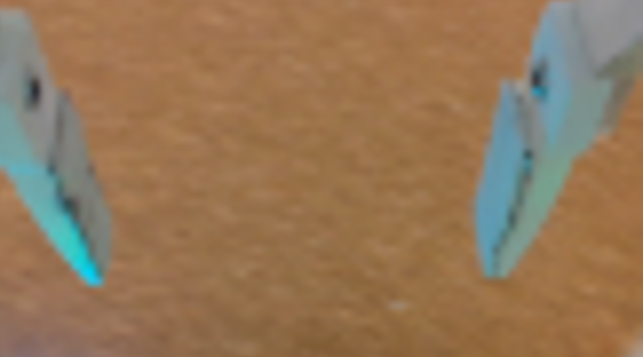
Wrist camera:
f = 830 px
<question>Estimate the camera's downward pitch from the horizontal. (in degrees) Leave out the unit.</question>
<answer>51</answer>
